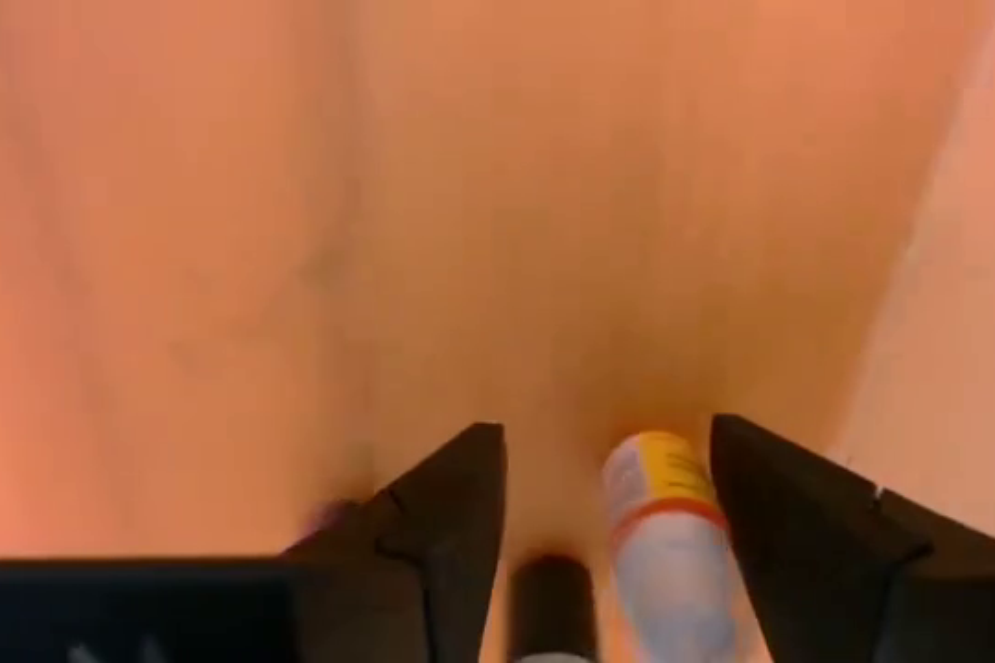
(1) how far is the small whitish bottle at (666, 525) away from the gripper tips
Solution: 1.2 in.
